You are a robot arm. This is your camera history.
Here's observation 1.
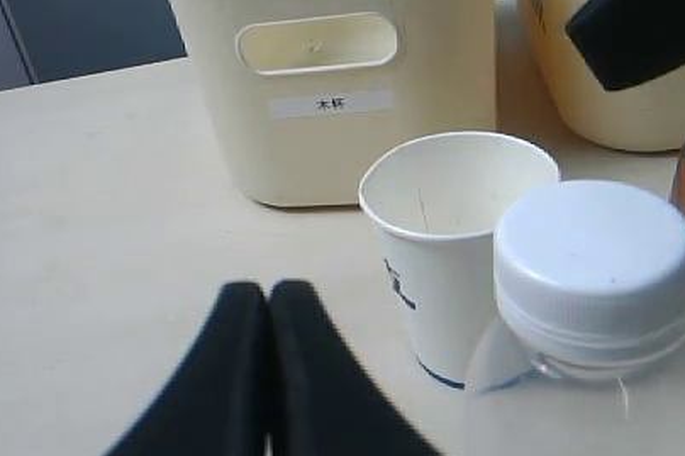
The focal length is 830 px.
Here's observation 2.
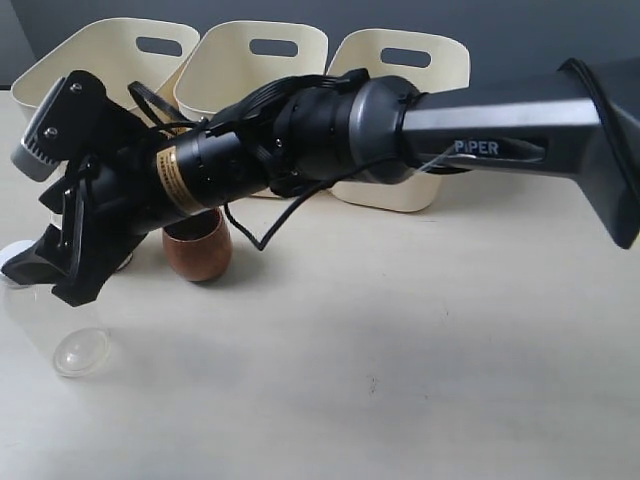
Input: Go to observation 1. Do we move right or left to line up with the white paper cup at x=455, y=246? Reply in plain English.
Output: Confirmed: right.
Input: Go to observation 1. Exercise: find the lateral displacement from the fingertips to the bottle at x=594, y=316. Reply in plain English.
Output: About 2.7 in to the right, I think.
